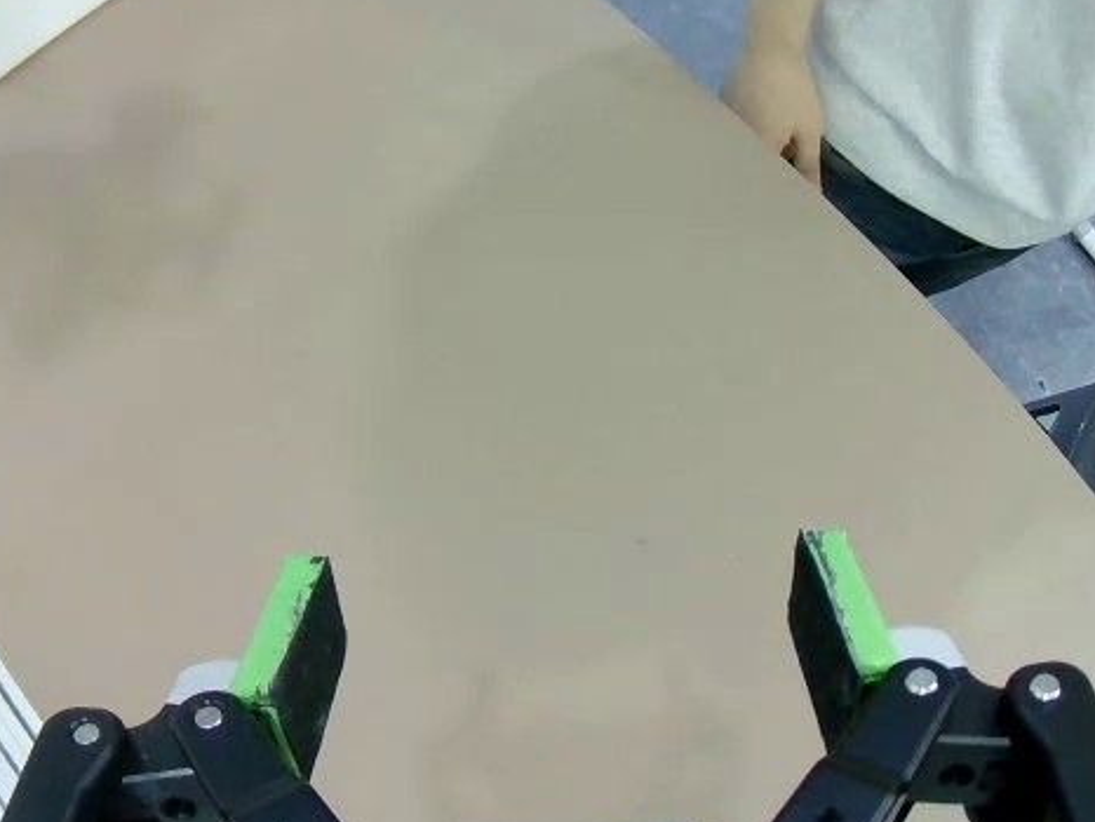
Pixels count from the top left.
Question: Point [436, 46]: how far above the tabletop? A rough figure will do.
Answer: 0 cm

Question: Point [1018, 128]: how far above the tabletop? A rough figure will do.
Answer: 8 cm

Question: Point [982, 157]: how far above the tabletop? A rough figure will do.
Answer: 5 cm

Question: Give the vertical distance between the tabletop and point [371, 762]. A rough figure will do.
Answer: 0 cm

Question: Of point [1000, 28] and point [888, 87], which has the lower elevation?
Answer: point [888, 87]

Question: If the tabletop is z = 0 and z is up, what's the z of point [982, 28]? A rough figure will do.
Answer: 13 cm

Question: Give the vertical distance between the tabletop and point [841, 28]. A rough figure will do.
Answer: 4 cm

